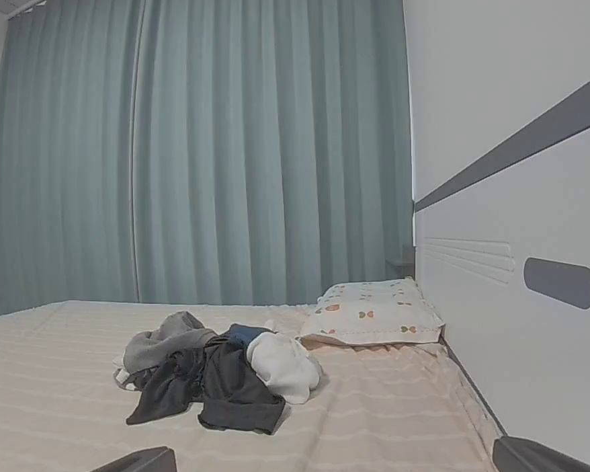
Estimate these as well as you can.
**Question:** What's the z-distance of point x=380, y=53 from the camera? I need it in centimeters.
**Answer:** 185.4 cm

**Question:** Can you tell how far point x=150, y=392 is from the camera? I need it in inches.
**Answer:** 25.3 in

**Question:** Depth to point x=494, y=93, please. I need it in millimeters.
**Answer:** 500 mm

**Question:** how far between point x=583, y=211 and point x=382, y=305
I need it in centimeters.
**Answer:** 78.0 cm

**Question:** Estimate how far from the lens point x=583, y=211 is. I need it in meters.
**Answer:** 0.256 m

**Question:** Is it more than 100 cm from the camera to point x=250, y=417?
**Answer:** No

